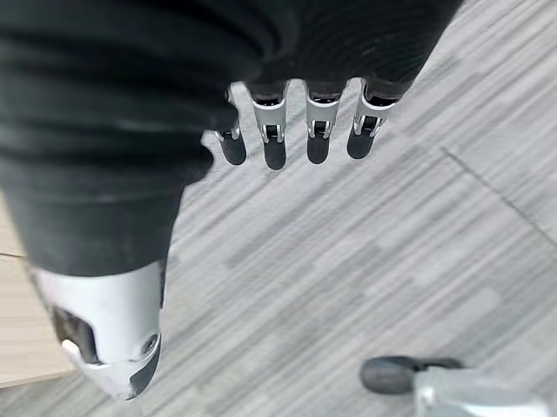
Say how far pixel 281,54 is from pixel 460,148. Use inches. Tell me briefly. As the crow flies, pixel 281,54 to pixel 460,148 is 25.8 inches.
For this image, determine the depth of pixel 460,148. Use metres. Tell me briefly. In camera coordinates, pixel 460,148 has a depth of 0.577 metres.
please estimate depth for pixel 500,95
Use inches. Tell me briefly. The camera is separated from pixel 500,95 by 22.9 inches.
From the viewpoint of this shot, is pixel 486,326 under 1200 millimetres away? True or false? true
